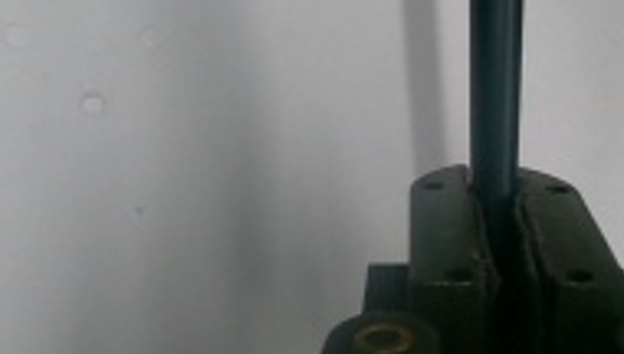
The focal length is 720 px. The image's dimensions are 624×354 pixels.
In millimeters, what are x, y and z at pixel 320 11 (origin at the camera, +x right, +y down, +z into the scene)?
(2, -31, 136)

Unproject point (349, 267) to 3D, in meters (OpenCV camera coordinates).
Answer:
(0.007, 0.015, 0.122)

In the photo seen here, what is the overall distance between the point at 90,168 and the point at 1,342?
1.08 inches

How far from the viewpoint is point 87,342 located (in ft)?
0.348

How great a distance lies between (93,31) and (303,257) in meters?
0.049

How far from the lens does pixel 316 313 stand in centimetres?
11.8

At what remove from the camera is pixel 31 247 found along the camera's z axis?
0.108 metres

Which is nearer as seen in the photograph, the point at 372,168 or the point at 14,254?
the point at 14,254

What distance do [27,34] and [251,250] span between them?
47mm

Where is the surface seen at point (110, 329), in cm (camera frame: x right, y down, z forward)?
(-2.8, 2.2, 10.8)

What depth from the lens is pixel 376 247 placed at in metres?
0.125

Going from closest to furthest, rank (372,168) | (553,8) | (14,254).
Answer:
(14,254)
(372,168)
(553,8)

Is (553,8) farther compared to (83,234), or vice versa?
(553,8)

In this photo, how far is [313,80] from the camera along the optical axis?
0.131 meters

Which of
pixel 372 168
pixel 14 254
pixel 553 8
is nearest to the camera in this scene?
pixel 14 254

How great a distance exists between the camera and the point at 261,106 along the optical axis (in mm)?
126

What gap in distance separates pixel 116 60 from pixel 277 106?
27mm

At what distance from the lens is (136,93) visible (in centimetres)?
12.0

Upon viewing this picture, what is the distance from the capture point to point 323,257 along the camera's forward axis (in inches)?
4.78

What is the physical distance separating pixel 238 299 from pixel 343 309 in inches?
0.69

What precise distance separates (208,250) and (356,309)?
2.6 centimetres

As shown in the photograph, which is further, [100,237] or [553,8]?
[553,8]

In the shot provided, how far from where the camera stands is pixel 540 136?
145mm
